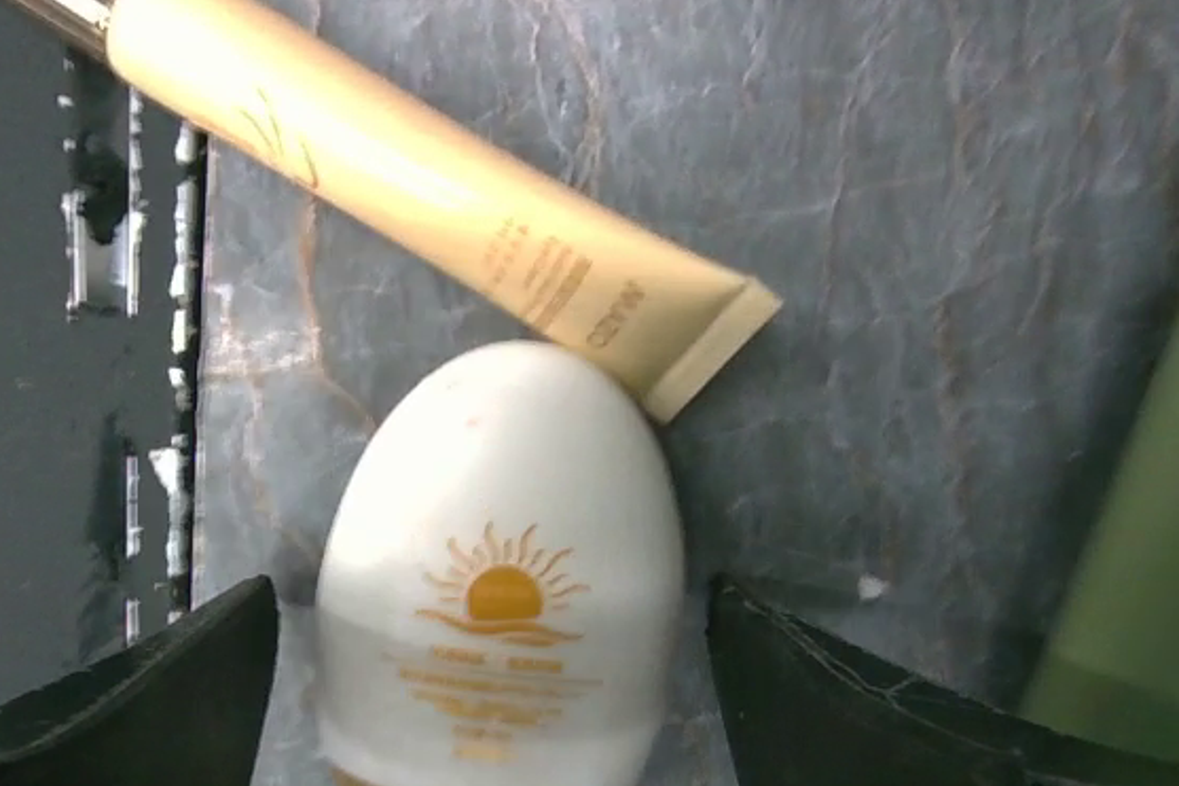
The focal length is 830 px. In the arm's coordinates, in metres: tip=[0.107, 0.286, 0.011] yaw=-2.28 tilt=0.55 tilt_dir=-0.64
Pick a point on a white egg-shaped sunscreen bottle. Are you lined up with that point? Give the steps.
White egg-shaped sunscreen bottle: at (498, 611)
Where the gripper would land: (491, 591)
Offset right in the picture ≈ 0.003 m
Offset up in the picture ≈ 0.006 m (as if seen from straight overhead; perspective puts the point's pixel below the landing spot)
Picture right, in the arm's axes = (cos(yaw), sin(yaw)) = (cos(-2.28), sin(-2.28)) = (-0.651, -0.759)
Picture up, in the arm's axes = (-sin(yaw), cos(yaw)) = (0.759, -0.651)
Move = offset right × picture right + offset up × picture up = 0.003 × (-0.651, -0.759) + 0.006 × (0.759, -0.651) = (0.003, -0.006) m
Target = tip + move = (0.107, 0.286) + (0.003, -0.006) = (0.110, 0.280) m
Distance to move = √(0.003² + (-0.006)²) = 0.007 m
Lined up (within 0.02 m)? 0.007 < 0.02, so yes
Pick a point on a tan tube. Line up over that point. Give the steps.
Tan tube: at (418, 191)
Where the gripper would land: (491, 591)
Offset right in the picture ≈ -0.009 m
Offset up in the picture ≈ 0.067 m
Picture right, in the arm's axes = (cos(yaw), sin(yaw)) = (cos(-2.28), sin(-2.28)) = (-0.651, -0.759)
Picture up, in the arm's axes = (-sin(yaw), cos(yaw)) = (0.759, -0.651)
Move = offset right × picture right + offset up × picture up = -0.009 × (-0.651, -0.759) + 0.067 × (0.759, -0.651) = (0.057, -0.037) m
Target = tip + move = (0.107, 0.286) + (0.057, -0.037) = (0.164, 0.249) m
Distance to move = √(0.057² + (-0.037)²) = 0.068 m
Already lined up (within 0.02 m)? 0.068 ≥ 0.02, so no
